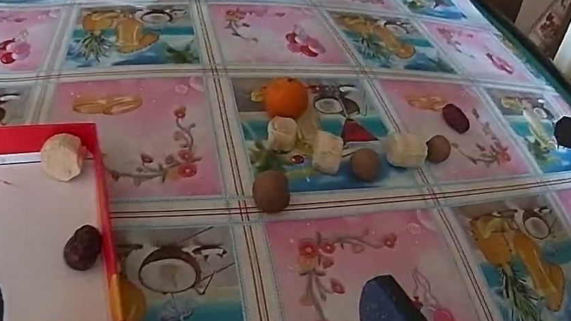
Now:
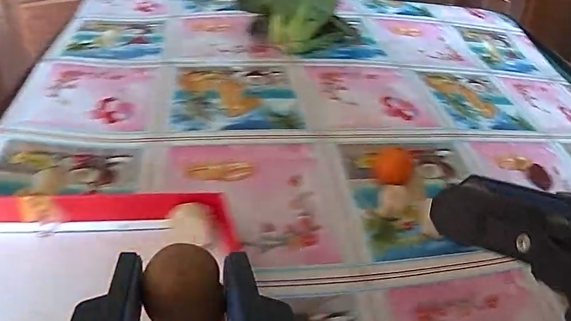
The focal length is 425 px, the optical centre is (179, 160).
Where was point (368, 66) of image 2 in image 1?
[278, 5]
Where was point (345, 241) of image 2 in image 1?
[225, 172]
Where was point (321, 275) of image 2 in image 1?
[197, 206]
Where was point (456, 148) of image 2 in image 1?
[363, 84]
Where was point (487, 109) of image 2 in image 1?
[404, 49]
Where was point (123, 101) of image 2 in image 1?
[23, 41]
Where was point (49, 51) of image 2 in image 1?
out of view
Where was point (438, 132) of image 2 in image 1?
[344, 68]
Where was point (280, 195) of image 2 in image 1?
[163, 127]
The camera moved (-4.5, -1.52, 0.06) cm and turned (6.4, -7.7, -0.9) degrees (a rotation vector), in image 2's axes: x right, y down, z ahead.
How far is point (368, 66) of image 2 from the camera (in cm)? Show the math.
In image 1: (278, 5)
Lens distortion: too large to triangulate
Estimated depth: about 46.1 cm
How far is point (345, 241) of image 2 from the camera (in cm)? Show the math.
In image 1: (225, 172)
Lens distortion: too large to triangulate
Estimated depth: about 27.0 cm
